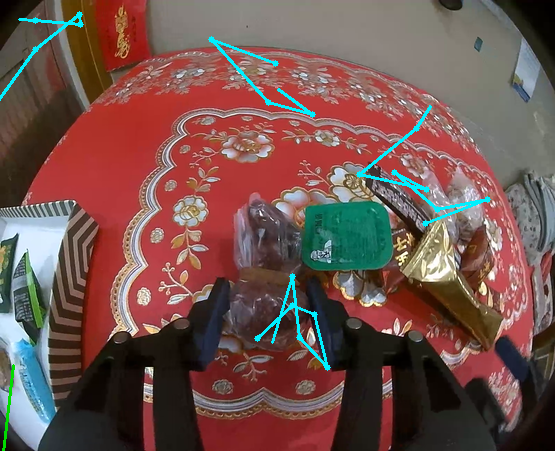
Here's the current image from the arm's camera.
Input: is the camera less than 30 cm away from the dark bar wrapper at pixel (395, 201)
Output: yep
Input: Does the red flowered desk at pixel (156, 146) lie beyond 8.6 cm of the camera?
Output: yep
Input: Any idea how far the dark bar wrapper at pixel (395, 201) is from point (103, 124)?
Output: Around 34.2 cm.
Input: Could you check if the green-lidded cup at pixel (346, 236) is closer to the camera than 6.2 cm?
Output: nope
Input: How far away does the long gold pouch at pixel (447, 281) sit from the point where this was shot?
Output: 10.0 cm or so.
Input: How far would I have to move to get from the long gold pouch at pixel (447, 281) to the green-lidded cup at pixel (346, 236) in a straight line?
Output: Best guess: 8.2 cm.
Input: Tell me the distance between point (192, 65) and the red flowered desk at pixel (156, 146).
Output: Close to 24.1 cm.
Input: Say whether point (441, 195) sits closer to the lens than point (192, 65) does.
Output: yep
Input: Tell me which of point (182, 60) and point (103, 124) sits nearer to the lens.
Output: Point (103, 124), it seems.
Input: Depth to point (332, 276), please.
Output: About 13.9 cm from the camera.
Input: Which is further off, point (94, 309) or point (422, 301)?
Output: Point (422, 301) is farther.
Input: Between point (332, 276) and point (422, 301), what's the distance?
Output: About 8.7 cm, straight-line.
